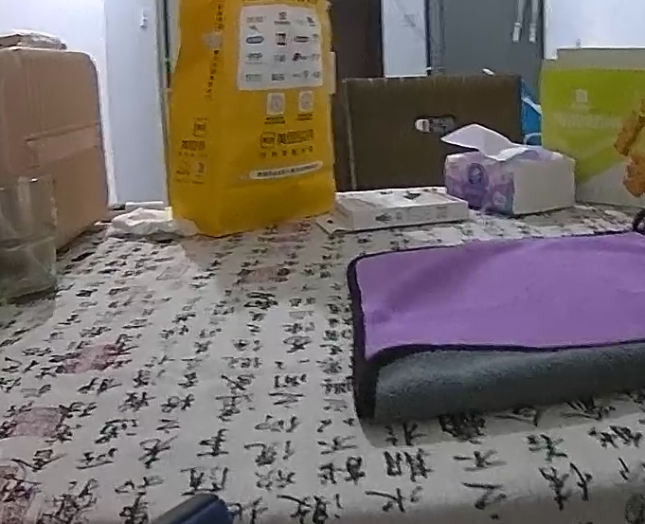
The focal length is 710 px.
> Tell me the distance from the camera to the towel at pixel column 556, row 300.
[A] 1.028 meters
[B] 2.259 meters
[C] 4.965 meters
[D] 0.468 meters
[D]
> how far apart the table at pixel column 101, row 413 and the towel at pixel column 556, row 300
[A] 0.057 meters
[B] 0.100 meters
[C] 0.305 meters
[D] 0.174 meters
[C]
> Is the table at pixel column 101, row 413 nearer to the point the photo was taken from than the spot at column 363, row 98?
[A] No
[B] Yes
[B]
